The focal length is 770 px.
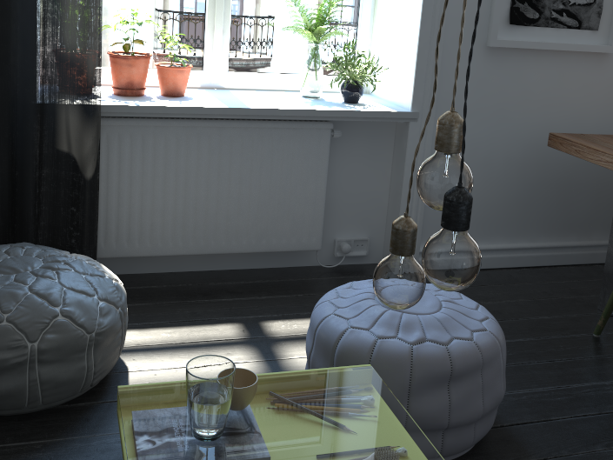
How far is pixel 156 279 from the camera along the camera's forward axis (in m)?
3.33

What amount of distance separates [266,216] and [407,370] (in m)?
1.42

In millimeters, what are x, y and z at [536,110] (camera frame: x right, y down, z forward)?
(1087, -564, 3592)

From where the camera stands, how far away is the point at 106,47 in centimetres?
338

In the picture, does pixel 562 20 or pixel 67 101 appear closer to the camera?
pixel 67 101

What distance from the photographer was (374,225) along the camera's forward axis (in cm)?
366

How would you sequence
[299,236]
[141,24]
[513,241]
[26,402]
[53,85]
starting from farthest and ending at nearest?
[513,241] → [299,236] → [141,24] → [53,85] → [26,402]

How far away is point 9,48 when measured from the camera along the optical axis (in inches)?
106

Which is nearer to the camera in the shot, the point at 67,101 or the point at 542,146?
the point at 67,101

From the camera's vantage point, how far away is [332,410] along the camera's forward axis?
10.2m

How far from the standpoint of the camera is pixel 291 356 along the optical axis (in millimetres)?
2769

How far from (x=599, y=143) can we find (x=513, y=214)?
61 centimetres

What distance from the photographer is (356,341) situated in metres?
2.17

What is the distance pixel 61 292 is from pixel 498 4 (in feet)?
7.29

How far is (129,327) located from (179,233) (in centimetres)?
53

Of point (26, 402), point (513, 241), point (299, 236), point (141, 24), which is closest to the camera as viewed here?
point (26, 402)

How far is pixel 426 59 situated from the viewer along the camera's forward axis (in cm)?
331

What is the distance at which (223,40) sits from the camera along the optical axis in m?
3.51

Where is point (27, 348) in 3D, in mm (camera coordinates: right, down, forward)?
(-778, 326, 2178)

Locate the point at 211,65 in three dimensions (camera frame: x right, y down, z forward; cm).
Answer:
(-45, -77, 353)

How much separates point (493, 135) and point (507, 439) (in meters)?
1.61

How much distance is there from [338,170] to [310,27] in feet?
2.18
